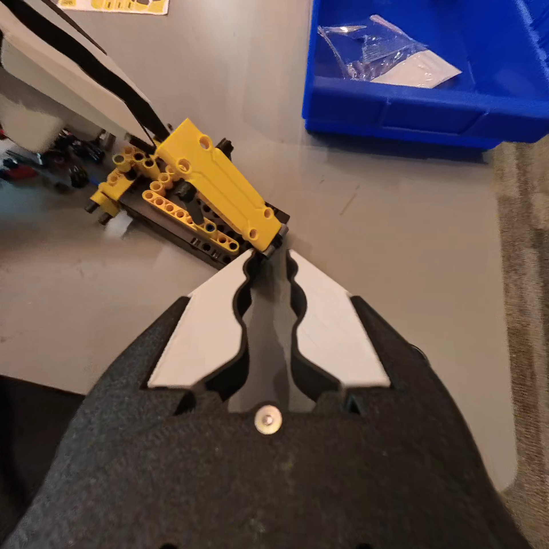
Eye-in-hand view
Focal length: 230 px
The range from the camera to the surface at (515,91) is 210 mm.
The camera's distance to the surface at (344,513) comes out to 40 mm.
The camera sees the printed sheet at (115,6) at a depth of 258 mm.
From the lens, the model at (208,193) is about 114 mm away.
